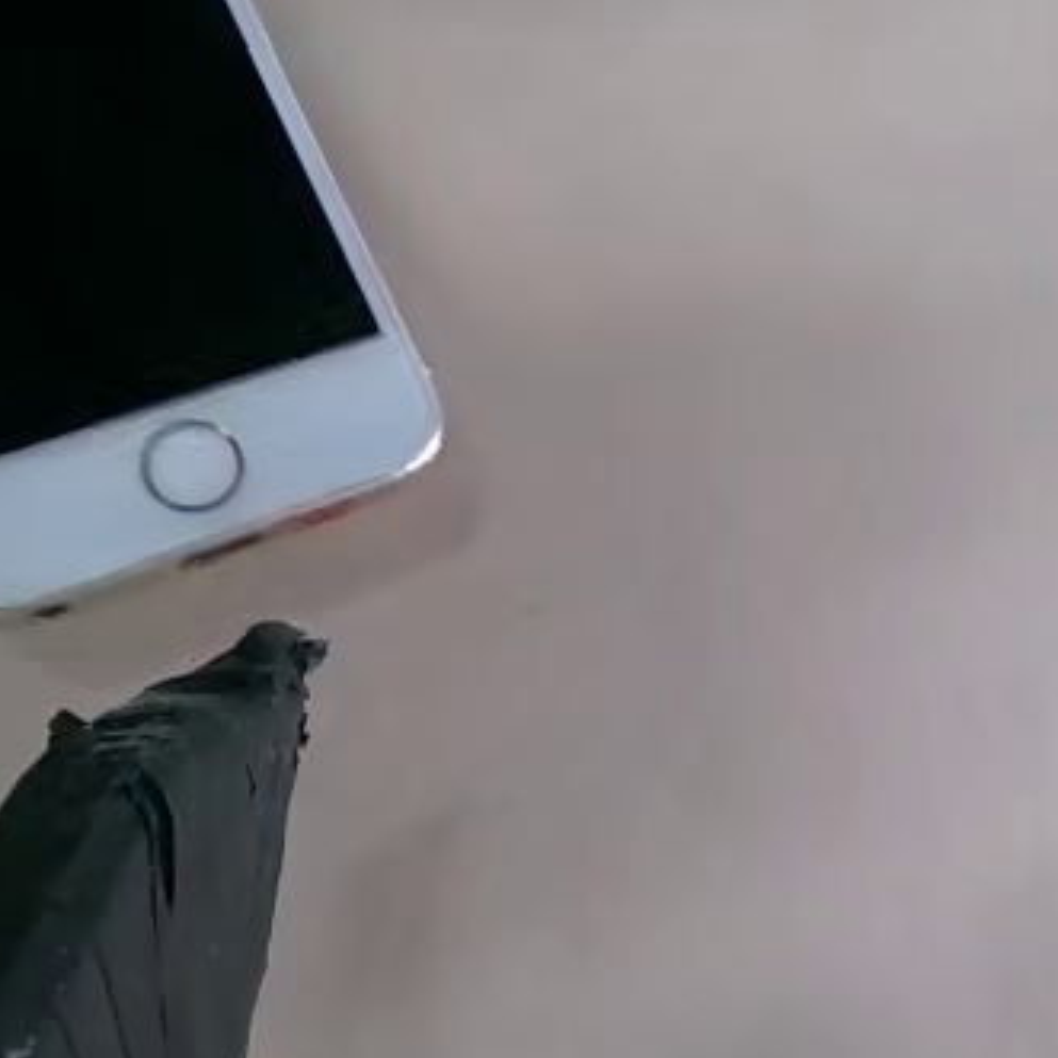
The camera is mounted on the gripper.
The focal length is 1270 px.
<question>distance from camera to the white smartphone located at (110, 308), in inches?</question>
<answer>5 inches</answer>
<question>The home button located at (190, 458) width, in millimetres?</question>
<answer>11 millimetres</answer>
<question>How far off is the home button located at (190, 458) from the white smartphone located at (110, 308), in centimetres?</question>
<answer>2 centimetres</answer>
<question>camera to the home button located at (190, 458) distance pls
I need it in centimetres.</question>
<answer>14 centimetres</answer>
